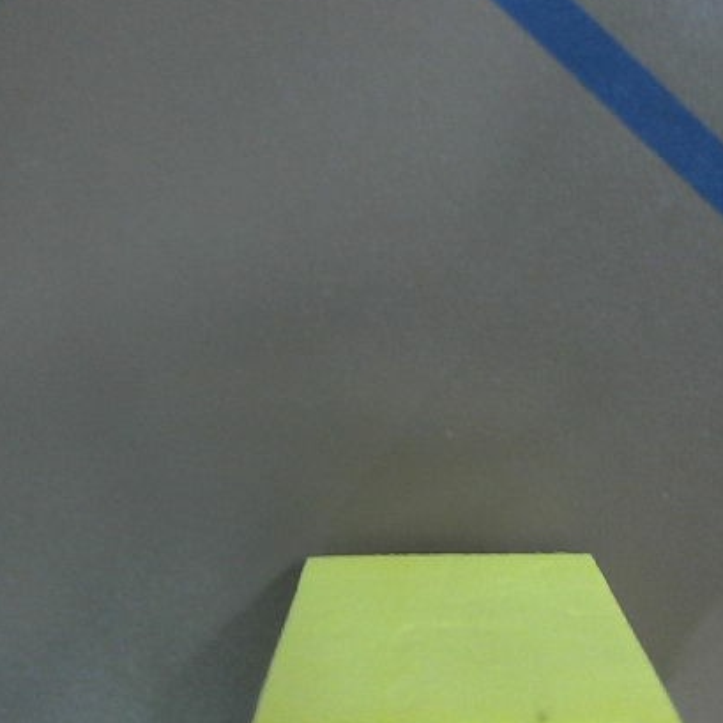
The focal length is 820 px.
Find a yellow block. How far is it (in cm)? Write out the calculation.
Position in the image: (435, 679)
Edges: (266, 680), (658, 680)
Apparent size = 658 − 266 = 392 px
Real size ≈ 5.8 cm
Depth = focal length × real size / apparent size = 820 × 5.8 / 392 = 12.1 cm
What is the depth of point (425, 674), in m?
0.12
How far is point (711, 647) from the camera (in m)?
0.18
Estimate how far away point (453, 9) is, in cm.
16.0
